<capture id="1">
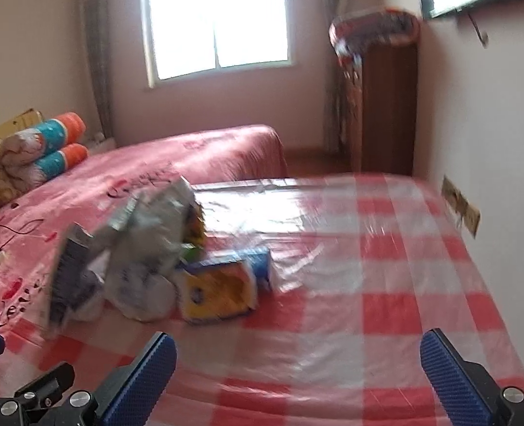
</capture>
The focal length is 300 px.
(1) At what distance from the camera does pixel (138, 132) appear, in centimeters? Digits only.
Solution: 287.4
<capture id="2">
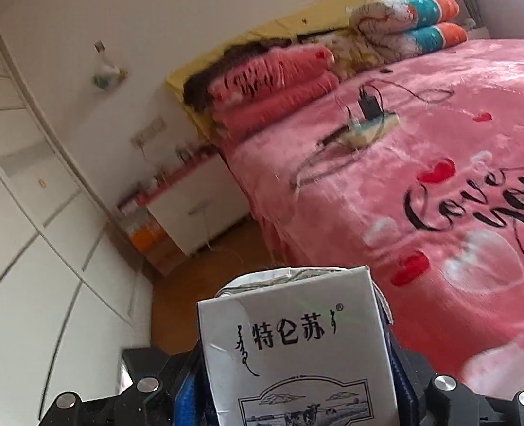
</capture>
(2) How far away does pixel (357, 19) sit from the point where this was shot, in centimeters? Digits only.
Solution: 155.7
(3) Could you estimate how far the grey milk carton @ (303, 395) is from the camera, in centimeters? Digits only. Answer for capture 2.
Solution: 7.5
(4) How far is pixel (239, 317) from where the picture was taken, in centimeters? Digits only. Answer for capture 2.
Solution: 9.0
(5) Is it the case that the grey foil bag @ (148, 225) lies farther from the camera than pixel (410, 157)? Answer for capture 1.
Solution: No
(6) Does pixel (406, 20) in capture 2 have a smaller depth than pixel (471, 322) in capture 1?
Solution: No
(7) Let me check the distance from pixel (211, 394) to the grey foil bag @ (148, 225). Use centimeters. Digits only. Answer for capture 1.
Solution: 19.3
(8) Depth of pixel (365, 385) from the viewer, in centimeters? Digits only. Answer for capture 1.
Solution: 19.4
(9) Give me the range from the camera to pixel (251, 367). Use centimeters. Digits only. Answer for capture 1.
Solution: 22.6
